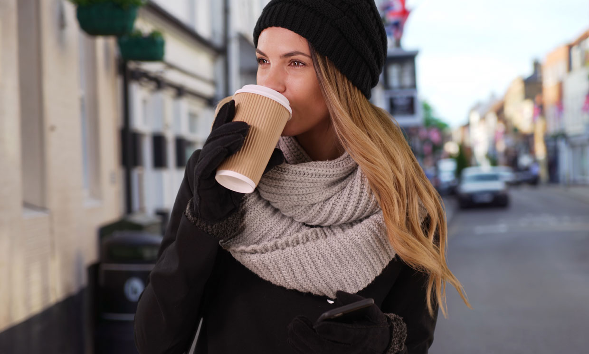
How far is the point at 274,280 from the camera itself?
155 cm

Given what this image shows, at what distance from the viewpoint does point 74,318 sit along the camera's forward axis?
481cm

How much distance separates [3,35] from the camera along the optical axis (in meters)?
3.66

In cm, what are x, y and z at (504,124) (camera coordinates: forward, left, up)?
(7988, -2834, 709)

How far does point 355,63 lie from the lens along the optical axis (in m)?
1.61

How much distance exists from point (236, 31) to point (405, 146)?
369 inches

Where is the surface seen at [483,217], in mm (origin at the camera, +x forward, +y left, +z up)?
(18172, -5819, -1249)

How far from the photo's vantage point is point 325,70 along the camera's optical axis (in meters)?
1.56

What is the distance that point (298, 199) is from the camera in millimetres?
1575

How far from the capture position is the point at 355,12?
1.59m

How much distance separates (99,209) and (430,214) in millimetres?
4480

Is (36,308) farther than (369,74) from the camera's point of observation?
Yes

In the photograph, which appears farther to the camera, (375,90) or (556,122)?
(556,122)

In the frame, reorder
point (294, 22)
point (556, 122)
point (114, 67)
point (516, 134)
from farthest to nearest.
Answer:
point (516, 134) > point (556, 122) > point (114, 67) > point (294, 22)

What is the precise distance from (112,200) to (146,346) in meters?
4.70

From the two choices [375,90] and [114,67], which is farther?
[375,90]

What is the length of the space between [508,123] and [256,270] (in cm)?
8032

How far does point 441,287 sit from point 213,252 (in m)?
0.76

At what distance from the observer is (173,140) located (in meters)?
8.64

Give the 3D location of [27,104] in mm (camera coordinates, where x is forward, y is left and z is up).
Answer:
(4309, 1948, 528)

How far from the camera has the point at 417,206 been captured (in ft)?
5.43

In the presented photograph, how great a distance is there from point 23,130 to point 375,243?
3.52 meters

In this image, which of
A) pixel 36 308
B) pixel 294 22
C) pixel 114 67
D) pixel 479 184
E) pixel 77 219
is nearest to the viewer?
pixel 294 22
